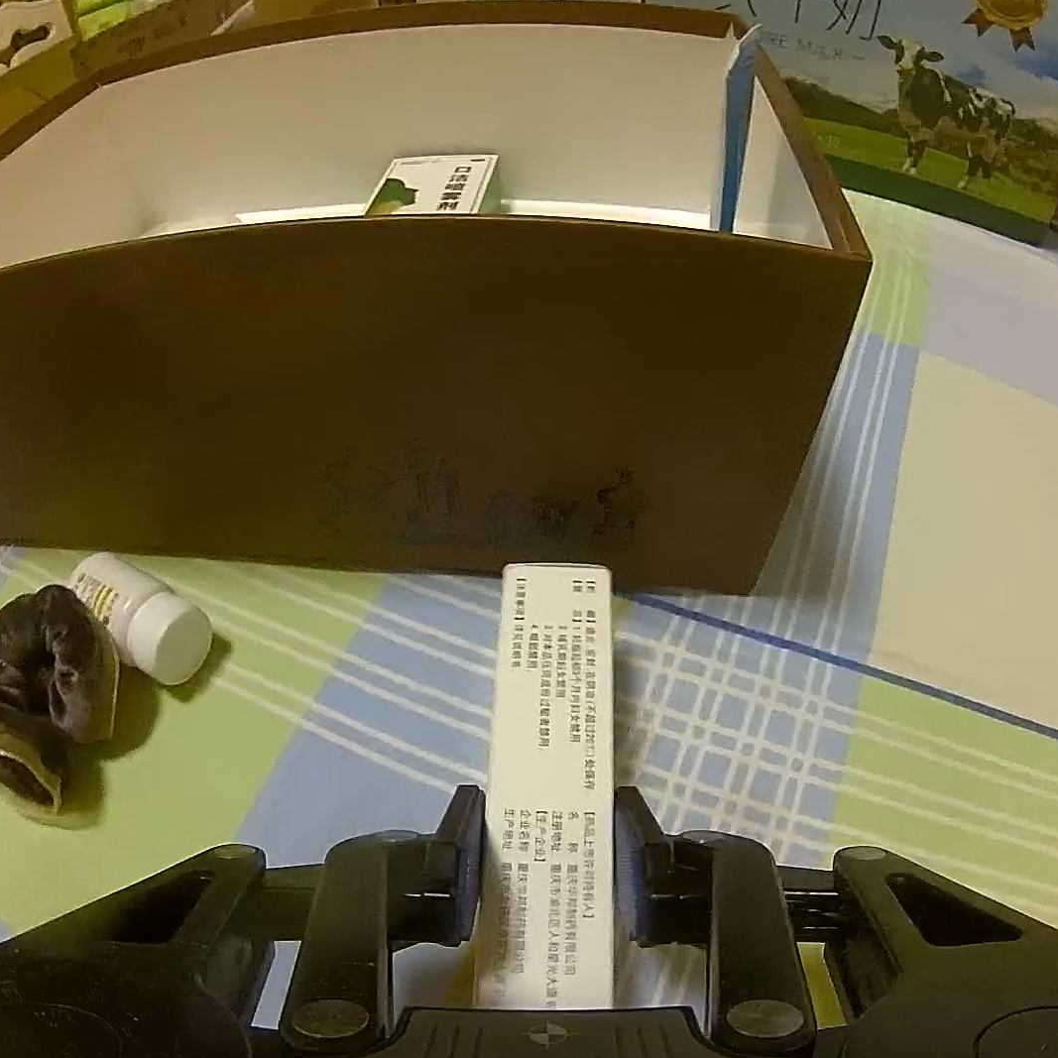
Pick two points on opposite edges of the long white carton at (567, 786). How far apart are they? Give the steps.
Actual span ≈ 2.3 cm
Edge pixels: (488, 786), (612, 786)
Apparent span = 612 - 488 = 124 px
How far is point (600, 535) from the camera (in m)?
0.20
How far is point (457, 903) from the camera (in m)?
0.10
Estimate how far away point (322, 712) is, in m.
0.20
